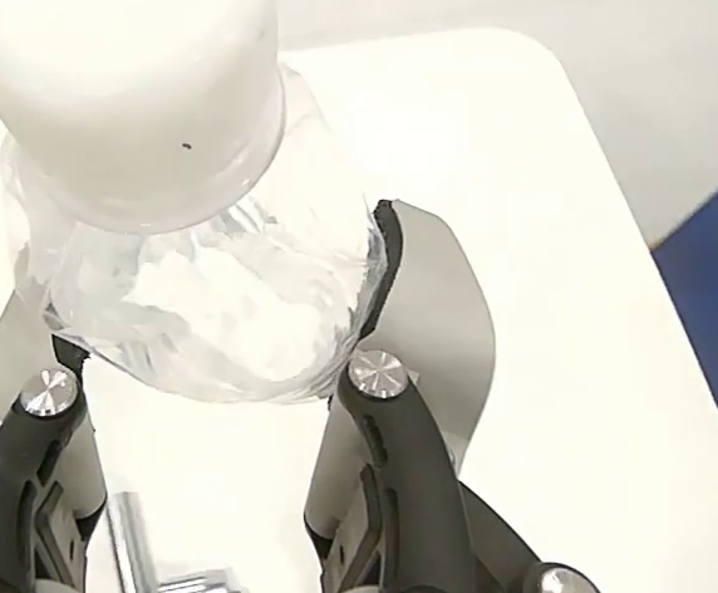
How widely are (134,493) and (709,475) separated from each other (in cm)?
30.9

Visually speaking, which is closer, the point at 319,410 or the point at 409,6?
the point at 319,410

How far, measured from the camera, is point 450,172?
1.364ft

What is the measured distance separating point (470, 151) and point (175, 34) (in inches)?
14.78

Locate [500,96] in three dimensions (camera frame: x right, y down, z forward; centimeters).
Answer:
(9.5, -14.1, 44.5)

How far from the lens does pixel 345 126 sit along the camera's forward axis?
16.61 inches

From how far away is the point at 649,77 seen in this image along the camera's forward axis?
1323 mm

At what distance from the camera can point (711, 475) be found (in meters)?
0.362

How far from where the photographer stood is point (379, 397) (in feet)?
0.296

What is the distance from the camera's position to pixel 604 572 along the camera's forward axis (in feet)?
1.108

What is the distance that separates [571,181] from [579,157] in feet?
0.068

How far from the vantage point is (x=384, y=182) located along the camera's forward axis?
406 millimetres

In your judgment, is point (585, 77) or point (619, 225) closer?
point (619, 225)

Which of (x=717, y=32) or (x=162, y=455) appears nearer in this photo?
(x=162, y=455)

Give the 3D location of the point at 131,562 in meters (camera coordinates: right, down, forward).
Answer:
(-0.118, 0.137, 0.302)

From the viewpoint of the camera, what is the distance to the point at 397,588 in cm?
7.2

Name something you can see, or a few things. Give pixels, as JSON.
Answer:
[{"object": "clear plastic bottle", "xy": [128, 16]}]

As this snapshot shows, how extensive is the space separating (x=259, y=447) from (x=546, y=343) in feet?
0.582
